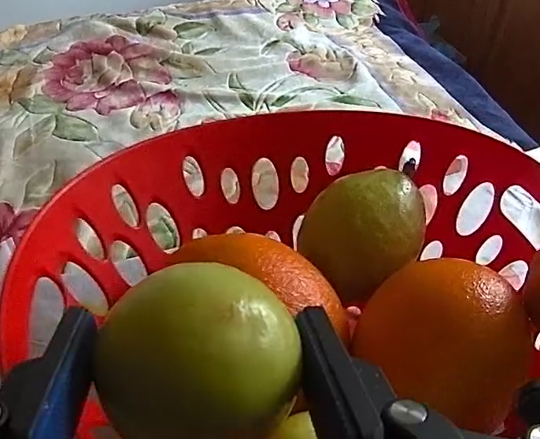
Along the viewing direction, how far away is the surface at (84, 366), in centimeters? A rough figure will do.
10 cm
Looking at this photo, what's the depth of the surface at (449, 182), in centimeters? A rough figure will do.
25 cm
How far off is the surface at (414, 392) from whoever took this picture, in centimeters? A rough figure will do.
16 cm
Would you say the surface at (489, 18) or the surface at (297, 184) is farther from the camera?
the surface at (489, 18)
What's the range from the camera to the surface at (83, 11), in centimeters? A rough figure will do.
171 cm
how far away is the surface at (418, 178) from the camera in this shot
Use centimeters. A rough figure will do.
25 cm
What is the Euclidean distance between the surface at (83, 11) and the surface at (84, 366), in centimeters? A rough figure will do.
195 cm
